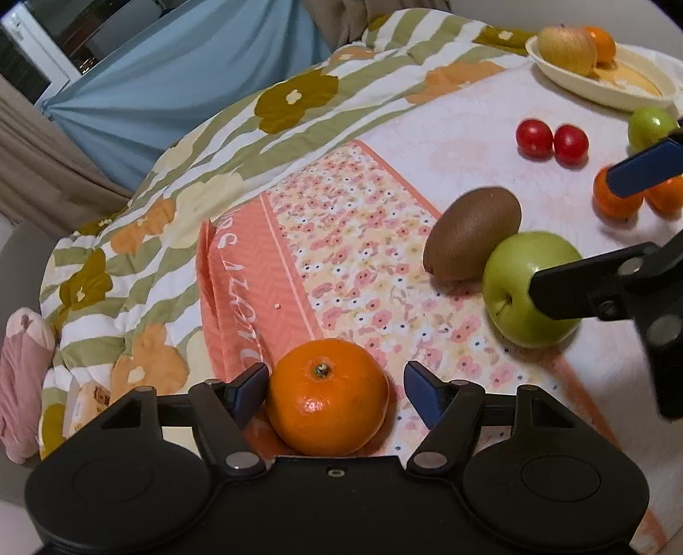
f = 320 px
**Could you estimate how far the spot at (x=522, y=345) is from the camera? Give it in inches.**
I'd say 4.9 inches.

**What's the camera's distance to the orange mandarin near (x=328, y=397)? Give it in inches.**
Around 4.8 inches.

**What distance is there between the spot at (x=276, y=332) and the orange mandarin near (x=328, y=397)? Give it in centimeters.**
Looks like 9.3 centimeters.

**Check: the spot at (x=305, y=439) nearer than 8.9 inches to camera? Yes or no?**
Yes

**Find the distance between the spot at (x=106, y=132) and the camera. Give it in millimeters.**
973 millimeters, roughly.

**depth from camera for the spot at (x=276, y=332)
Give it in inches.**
8.1 inches from the camera.

